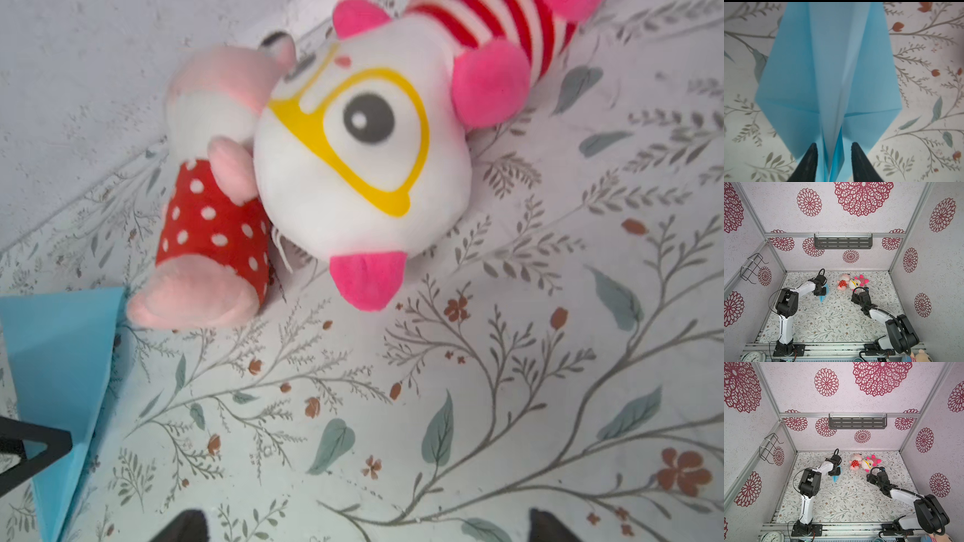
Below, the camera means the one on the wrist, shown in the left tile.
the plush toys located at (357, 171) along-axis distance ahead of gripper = 11 cm.
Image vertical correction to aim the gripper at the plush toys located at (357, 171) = Up.
